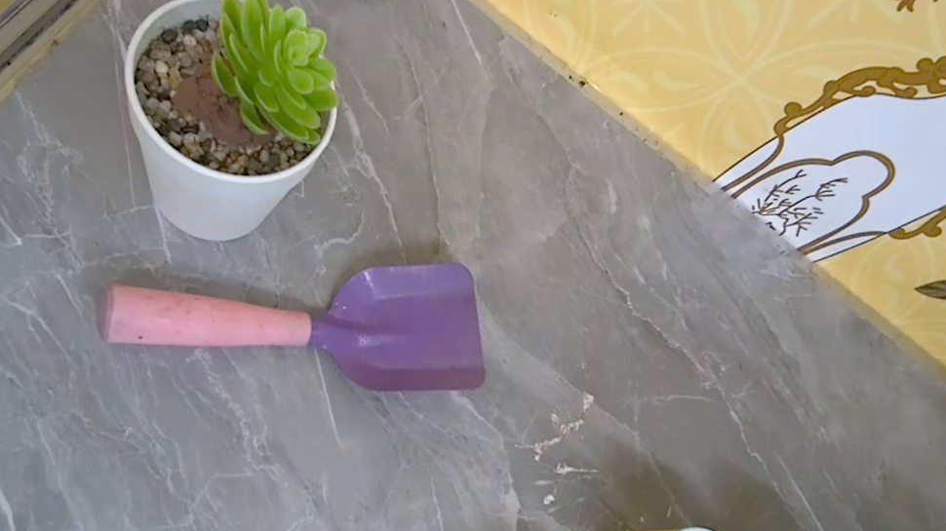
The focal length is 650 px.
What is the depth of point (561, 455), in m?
0.40
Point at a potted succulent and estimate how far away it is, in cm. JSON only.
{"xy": [232, 74], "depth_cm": 27.1}
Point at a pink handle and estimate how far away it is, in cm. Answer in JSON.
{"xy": [140, 314], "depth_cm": 30.0}
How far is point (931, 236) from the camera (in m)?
0.52
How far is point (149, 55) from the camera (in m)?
0.29
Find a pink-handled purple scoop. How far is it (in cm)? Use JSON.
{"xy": [401, 334], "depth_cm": 36.9}
